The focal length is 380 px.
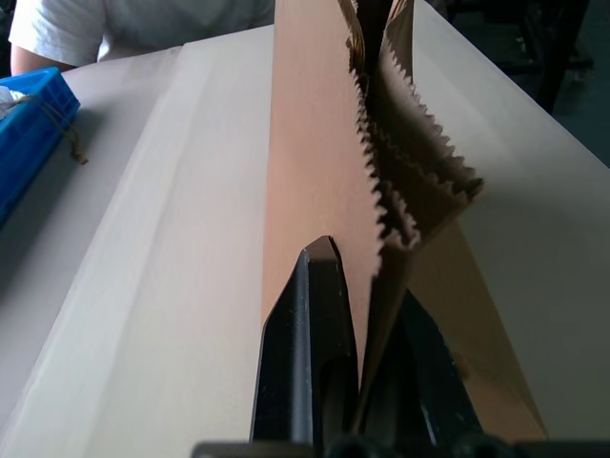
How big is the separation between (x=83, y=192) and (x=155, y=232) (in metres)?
0.119

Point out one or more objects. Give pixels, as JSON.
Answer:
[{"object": "paper wall", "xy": [315, 143]}]

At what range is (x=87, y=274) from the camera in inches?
10.53

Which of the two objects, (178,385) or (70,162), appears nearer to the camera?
(178,385)

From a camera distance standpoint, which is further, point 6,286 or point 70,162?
point 70,162

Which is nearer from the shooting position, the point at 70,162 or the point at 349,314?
the point at 349,314

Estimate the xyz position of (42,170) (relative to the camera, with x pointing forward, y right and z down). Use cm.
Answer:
(39.8, -28.1, -6.4)

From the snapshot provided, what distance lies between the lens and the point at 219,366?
0.200m

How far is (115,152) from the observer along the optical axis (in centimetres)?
38.8

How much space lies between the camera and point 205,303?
23.2 centimetres

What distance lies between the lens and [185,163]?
34.3cm

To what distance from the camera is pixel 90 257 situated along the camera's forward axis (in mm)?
280

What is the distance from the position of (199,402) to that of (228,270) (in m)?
0.084

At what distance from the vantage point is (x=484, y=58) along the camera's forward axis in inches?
15.10

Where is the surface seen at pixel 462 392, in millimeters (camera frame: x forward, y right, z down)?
(60, 25, 26)

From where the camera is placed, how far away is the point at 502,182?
253mm

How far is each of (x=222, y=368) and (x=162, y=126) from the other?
299mm

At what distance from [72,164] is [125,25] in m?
0.395
